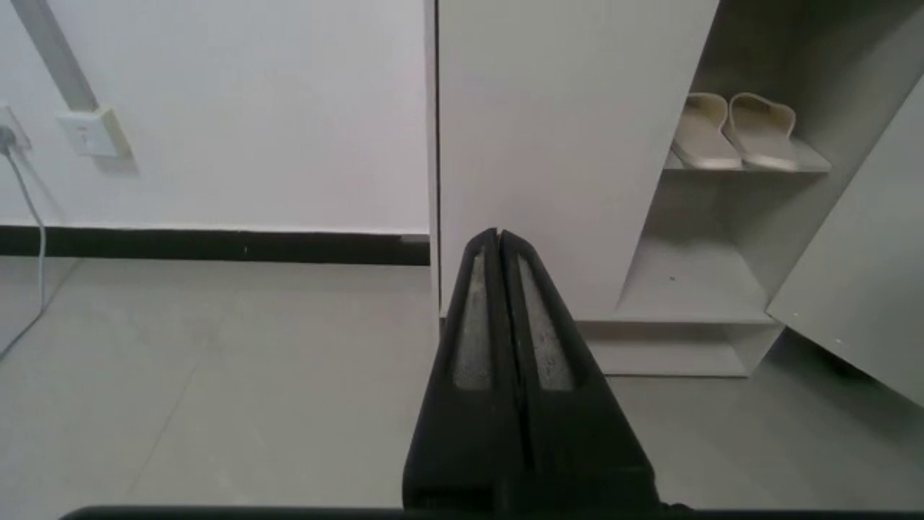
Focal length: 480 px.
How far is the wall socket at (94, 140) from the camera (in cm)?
75.6
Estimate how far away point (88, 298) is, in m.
0.854
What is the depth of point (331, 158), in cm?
79.2
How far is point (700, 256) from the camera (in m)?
0.759
